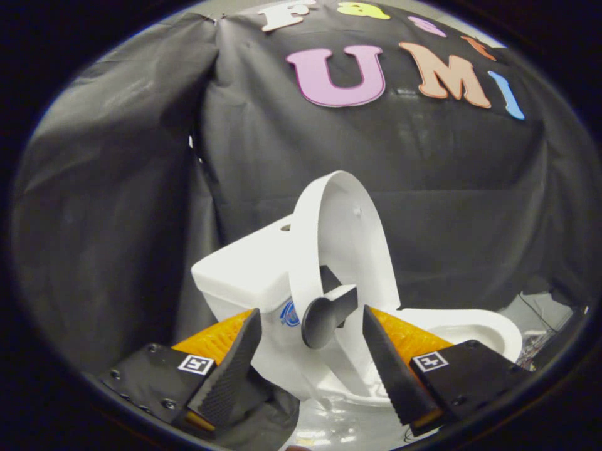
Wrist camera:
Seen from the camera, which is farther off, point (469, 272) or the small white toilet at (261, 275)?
Point (469, 272)
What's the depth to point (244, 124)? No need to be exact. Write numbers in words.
Five hundred ninety-three millimetres
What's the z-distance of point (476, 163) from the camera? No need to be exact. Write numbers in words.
Five hundred twenty-one millimetres
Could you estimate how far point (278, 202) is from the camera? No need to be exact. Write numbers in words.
Six hundred seventy-one millimetres
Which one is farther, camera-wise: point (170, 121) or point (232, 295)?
Point (170, 121)
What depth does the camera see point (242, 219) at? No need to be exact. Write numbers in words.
Six hundred eighty-six millimetres
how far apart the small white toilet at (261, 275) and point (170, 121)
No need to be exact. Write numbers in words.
Five hundred sixty-six millimetres
